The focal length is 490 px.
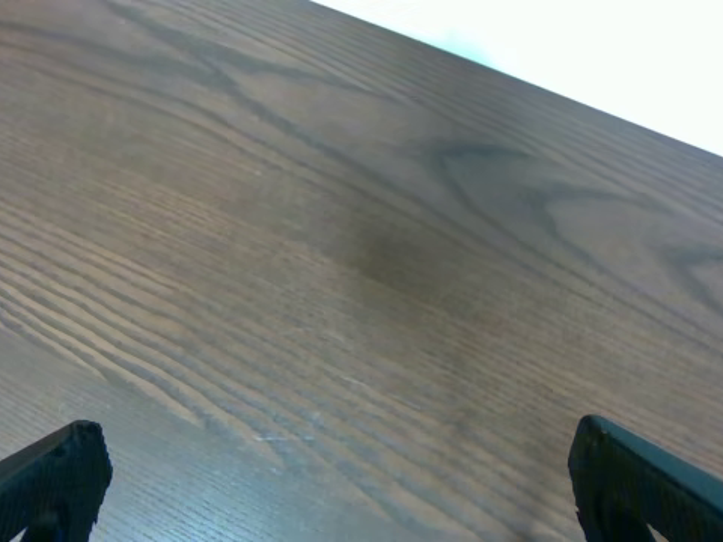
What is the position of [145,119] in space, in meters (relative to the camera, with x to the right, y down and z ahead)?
(-0.173, -0.121, 0.379)

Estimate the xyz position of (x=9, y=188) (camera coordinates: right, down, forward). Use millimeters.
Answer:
(-269, -63, 353)

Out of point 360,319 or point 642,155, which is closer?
point 360,319

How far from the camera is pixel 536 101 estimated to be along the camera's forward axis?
40.9 cm

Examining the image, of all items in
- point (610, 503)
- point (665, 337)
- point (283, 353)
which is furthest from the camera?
point (665, 337)

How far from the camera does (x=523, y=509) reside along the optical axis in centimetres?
31.9

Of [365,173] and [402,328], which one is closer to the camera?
[402,328]

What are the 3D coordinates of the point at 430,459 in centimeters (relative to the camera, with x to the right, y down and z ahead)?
(4.4, 12.3, 32.2)

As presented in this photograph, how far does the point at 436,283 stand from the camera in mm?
357

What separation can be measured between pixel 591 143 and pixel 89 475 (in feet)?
1.363

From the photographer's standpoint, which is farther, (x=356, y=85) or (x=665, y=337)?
(x=356, y=85)

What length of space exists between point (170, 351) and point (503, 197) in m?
0.270

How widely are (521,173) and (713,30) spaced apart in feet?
0.637

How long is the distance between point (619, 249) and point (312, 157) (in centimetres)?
24.2

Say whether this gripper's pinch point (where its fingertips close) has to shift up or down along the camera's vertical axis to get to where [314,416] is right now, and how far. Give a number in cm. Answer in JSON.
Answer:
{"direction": "down", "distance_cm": 6.3}

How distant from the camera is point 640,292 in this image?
368 millimetres

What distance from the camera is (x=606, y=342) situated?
0.356m

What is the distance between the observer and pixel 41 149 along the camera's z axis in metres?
0.364

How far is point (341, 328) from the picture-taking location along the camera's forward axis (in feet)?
1.125

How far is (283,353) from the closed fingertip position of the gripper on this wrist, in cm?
24.5

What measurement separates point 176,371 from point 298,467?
10.4 cm

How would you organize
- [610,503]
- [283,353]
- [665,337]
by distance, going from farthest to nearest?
[665,337] > [283,353] > [610,503]

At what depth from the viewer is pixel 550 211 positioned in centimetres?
38.2

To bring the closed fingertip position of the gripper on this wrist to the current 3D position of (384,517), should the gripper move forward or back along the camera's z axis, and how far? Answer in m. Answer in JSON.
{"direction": "forward", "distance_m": 0.215}

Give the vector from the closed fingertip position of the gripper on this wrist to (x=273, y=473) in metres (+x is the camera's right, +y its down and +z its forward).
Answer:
(-0.050, 0.097, 0.217)

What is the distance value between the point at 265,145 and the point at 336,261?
4.34 inches

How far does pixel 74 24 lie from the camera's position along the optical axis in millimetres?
400
